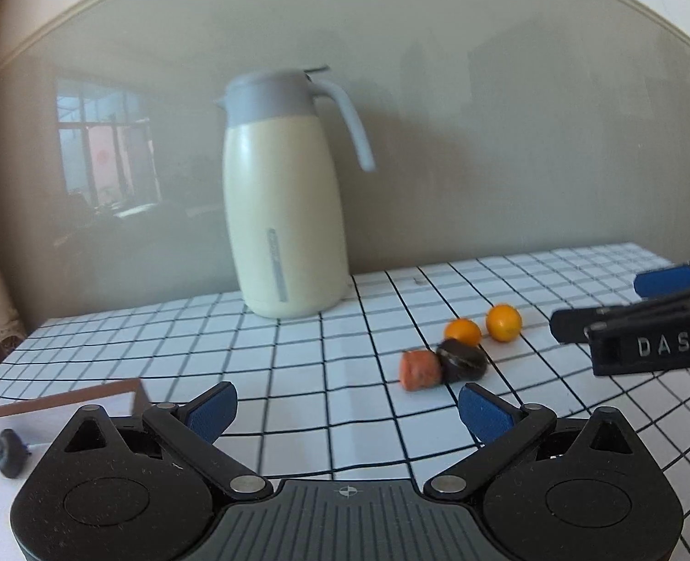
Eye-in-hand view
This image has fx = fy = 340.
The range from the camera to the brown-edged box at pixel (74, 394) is 19.7 cm.
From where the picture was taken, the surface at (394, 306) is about 38.6 cm away.
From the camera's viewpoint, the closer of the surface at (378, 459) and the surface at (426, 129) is the surface at (378, 459).
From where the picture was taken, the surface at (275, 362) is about 30.7 cm away.
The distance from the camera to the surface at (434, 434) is 20.6 cm.
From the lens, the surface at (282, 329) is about 36.3 cm away.
